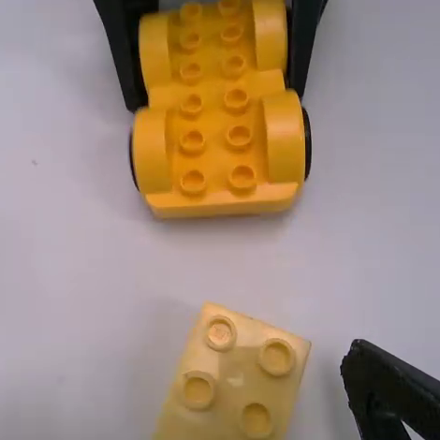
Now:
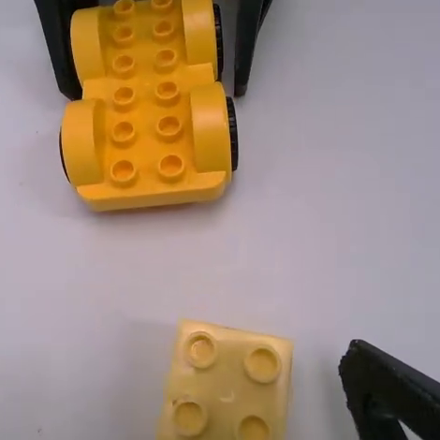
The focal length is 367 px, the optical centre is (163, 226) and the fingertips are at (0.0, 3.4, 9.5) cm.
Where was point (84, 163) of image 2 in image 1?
[155, 172]
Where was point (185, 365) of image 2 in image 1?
[202, 344]
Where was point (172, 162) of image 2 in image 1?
[243, 173]
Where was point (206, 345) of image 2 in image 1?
[225, 329]
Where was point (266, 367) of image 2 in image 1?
[279, 361]
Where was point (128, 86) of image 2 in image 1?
[196, 94]
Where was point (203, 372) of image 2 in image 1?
[217, 354]
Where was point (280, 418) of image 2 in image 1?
[285, 411]
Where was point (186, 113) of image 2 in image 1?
[257, 123]
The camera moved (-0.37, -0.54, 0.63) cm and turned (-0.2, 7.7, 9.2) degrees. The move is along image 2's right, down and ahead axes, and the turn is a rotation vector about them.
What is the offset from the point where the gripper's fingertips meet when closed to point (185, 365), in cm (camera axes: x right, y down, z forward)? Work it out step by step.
Same point in image 1: (202, 344)
Lens distortion: small
Without the rotation = (202, 344) rotated by (0.2, -7.7, -9.2) degrees = (171, 338)
Shift in y = 338 - 365 = -27 px
Pixels from centre = 338 - 226 = 112 px
Depth = (focal length × move down - pixels from centre × move ahead) / shift = (367 × (-0.54) - 112 × 0.63) / (-27) = (-198.18 - 70.56) / (-27) = -268.74 / (-27) = 10.0 cm
Right of the camera = (x - centre x) × depth / focal length = (185 - 163) × 10.0 / 367 = 0.6 cm
Down from the camera = (y - centre y) × depth / focal length = (365 - 226) × 10.0 / 367 = 3.8 cm
Offset = (right, down, depth) - fingertips = (0.6, 3.8, 10.0) - (0.0, 3.4, 9.5) = (0.6, 0.4, 0.5) cm
Between the fingers? yes
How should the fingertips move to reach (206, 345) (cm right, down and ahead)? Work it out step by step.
Same point in image 1: (225, 329)
Lens distortion: small
Without the rotation = (225, 329) rotated by (0.2, -7.7, -9.2) degrees = (190, 319)
Shift in y = 319 - 345 = -26 px
Pixels from centre = 319 - 226 = 93 px
Depth = (focal length × move down - pixels from centre × move ahead) / shift = (367 × (-0.54) - 93 × 0.63) / (-26) = (-198.18 - 58.59) / (-26) = -256.77 / (-26) = 9.9 cm
Right of the camera = (x - centre x) × depth / focal length = (206 - 163) × 9.9 / 367 = 1.2 cm
Down from the camera = (y - centre y) × depth / focal length = (345 - 226) × 9.9 / 367 = 3.2 cm
Offset = (right, down, depth) - fingertips = (1.2, 3.2, 9.9) - (0.0, 3.4, 9.5) = (1.2, -0.2, 0.4) cm
Between the fingers? yes
